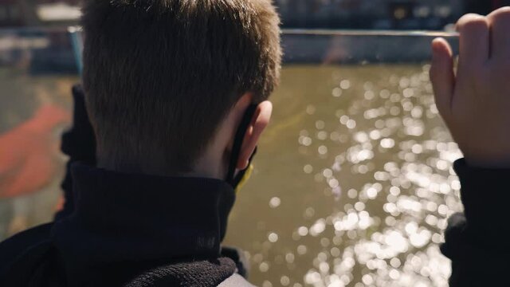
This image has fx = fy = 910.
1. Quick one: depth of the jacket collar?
Roughly 0.729 m.
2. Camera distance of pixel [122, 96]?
Looks like 0.778 m.
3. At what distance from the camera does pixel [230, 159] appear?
Roughly 0.828 m.
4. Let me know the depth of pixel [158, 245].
I'd estimate 0.723 m.
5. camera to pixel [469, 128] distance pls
The depth is 0.783 m.
